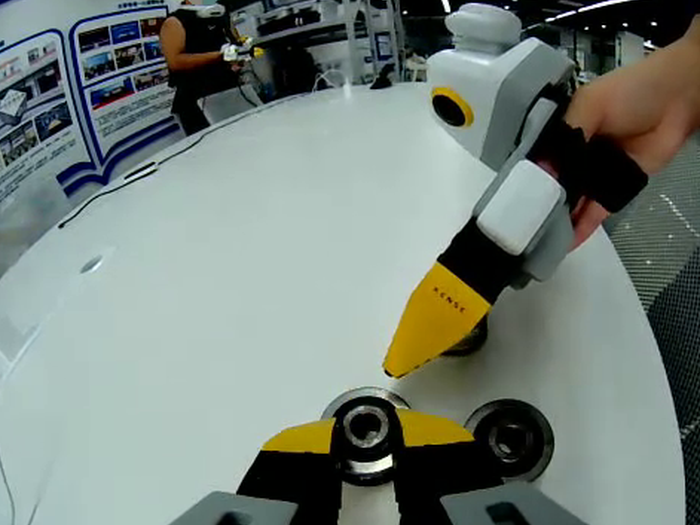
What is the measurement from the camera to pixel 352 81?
218.6 centimetres

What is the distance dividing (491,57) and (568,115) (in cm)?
4.8

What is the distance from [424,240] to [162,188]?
53.3 centimetres

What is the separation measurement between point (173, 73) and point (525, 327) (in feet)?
5.236

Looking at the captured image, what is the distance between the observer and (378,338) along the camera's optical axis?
0.181 metres

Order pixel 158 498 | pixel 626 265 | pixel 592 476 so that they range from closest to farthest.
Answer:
1. pixel 592 476
2. pixel 158 498
3. pixel 626 265

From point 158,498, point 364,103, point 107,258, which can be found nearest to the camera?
point 158,498

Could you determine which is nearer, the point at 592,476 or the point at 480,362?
the point at 592,476

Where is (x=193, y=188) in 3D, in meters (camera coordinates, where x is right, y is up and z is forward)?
(-0.264, 0.127, 0.477)

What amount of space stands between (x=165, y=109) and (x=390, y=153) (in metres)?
2.468

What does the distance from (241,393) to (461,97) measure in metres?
0.201

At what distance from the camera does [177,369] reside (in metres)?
0.179

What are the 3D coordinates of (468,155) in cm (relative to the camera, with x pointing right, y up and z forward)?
(16.7, 15.3, 40.5)

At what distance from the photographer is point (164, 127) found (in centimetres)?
205.3

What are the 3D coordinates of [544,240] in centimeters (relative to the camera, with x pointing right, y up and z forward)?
(7.7, 1.0, 10.8)

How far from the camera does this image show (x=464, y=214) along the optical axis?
277 millimetres

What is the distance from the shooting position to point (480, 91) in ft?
0.413

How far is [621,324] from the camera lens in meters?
0.147

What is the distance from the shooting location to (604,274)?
186 millimetres

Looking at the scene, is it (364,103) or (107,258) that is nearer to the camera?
(107,258)

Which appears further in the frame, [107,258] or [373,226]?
[107,258]

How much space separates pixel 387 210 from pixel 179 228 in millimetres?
259

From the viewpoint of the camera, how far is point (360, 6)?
7.198 feet
